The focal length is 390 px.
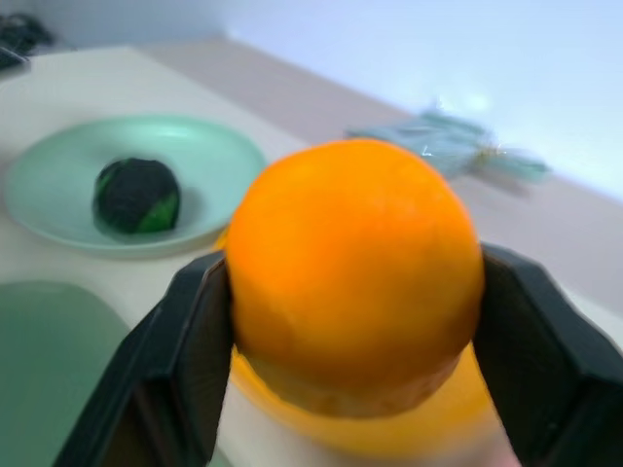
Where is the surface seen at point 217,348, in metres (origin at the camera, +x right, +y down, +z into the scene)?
(-0.017, 0.022, 0.074)

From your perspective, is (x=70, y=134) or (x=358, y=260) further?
(x=70, y=134)

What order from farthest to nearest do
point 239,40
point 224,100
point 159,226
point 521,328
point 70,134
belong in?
point 239,40 → point 224,100 → point 70,134 → point 159,226 → point 521,328

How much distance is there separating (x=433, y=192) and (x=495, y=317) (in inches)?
1.10

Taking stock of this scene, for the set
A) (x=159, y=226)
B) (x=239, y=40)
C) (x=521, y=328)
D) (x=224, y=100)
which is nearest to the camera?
(x=521, y=328)

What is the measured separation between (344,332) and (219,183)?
293mm

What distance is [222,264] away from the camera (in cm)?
8.2

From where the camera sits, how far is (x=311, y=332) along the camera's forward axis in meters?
0.07

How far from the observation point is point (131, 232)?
0.26m

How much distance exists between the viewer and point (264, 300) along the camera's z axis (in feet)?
0.24

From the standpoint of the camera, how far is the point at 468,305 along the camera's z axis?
0.08 metres

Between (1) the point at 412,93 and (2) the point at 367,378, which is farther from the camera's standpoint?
(1) the point at 412,93

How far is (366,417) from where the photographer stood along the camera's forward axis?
81 millimetres

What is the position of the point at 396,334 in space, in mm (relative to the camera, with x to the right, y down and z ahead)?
(17, 19, 72)

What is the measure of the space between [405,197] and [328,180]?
16 millimetres

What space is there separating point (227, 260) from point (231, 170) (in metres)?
0.29

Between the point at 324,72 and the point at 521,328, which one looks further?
the point at 324,72

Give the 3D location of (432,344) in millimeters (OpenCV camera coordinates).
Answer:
(24, 22, 74)

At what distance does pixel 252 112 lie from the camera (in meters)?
0.48

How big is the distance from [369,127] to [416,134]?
0.06 metres

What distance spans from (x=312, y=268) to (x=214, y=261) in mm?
22

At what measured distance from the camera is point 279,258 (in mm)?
75

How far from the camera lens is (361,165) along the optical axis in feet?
0.27
